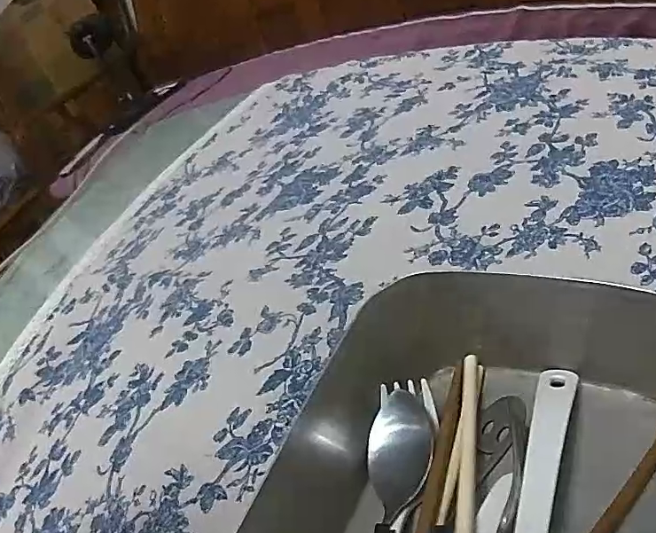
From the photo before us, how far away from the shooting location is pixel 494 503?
0.159 metres

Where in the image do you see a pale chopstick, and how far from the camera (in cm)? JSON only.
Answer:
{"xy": [464, 450], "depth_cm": 17.4}

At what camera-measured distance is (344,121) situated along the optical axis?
1.638 ft

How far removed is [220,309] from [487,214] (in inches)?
6.81

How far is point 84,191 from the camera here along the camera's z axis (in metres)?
0.761

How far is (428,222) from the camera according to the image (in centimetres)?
32.1

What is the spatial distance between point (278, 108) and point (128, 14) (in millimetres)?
1502

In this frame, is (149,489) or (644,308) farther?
(149,489)

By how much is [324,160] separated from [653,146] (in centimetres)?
25.3

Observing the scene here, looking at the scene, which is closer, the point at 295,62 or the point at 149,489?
the point at 149,489

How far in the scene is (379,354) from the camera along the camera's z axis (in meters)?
0.205

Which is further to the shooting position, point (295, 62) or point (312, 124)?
point (295, 62)

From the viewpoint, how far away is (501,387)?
207 mm

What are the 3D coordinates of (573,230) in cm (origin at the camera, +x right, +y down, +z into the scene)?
(12.6, -2.4, 26.7)

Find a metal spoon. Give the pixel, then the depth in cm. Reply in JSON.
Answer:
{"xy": [402, 433], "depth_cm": 19.0}

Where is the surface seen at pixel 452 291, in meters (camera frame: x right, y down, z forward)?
(0.046, 0.009, 0.199)

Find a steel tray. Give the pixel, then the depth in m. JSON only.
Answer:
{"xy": [500, 309], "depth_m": 0.194}

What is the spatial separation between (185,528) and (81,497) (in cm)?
9.3

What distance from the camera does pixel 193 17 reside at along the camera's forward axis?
1.583 meters

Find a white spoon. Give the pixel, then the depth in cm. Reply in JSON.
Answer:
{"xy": [549, 468], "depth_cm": 15.2}

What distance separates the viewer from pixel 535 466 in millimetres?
153
